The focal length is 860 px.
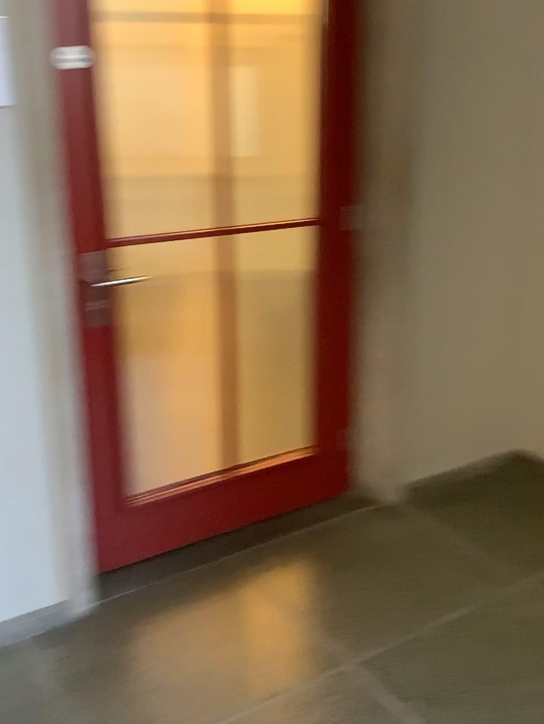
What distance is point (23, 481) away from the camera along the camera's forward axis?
2.50 m

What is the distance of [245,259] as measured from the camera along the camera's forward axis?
9.61 ft

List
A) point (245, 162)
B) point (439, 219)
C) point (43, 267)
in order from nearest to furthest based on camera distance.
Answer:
1. point (43, 267)
2. point (245, 162)
3. point (439, 219)

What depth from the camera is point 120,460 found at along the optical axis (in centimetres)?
286

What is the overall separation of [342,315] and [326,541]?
2.68 ft

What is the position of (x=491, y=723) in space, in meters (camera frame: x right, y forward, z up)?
(0.56, 2.20, -0.92)

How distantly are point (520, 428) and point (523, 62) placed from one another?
1457 mm

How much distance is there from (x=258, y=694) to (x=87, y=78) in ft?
5.79

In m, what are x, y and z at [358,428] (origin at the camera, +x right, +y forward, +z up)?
(0.32, 3.20, -0.25)

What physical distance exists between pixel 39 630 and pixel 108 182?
4.41 ft

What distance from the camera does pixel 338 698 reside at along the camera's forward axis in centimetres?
231

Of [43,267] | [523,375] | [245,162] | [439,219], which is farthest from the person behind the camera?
[523,375]

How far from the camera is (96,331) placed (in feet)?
8.84

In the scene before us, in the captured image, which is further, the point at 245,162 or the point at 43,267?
the point at 245,162

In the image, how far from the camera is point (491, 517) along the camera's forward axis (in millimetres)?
3222

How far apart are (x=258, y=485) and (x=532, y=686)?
4.05ft

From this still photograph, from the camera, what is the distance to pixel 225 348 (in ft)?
9.76

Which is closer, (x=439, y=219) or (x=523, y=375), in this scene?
(x=439, y=219)

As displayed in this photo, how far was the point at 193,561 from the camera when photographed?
2963 millimetres

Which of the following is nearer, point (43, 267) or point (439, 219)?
point (43, 267)

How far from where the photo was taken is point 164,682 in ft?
7.81

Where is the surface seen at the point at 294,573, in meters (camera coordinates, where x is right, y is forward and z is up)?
(0.07, 2.88, -0.70)

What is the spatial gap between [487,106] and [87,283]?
1.65 metres
